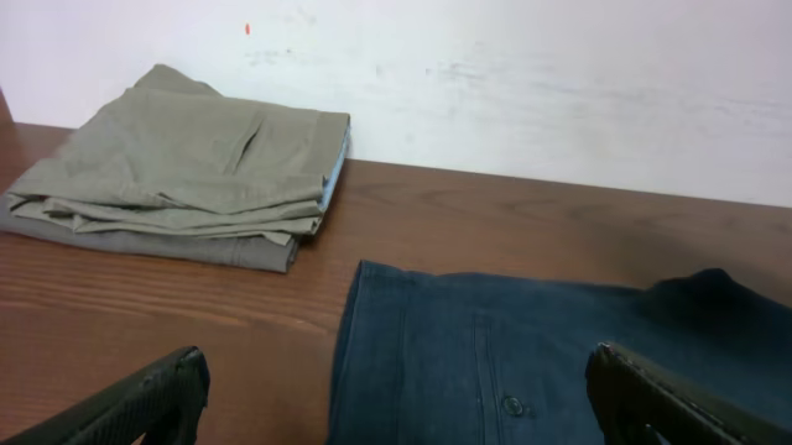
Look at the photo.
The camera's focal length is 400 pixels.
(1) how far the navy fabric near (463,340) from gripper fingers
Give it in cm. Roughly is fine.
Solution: 24 cm
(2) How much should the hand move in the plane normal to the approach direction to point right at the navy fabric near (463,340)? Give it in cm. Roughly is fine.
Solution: right by 5 cm; down by 15 cm
